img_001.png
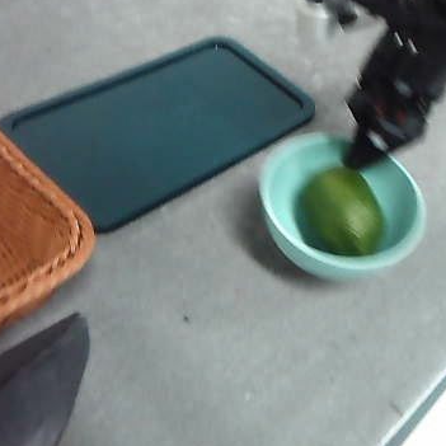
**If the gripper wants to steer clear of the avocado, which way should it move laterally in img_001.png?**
left

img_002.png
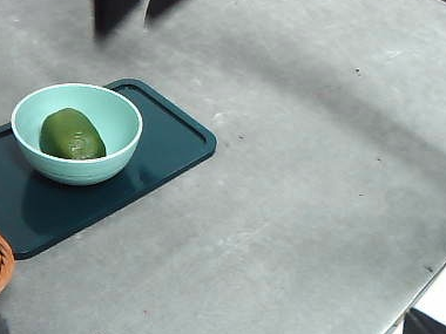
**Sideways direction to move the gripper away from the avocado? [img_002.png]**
right

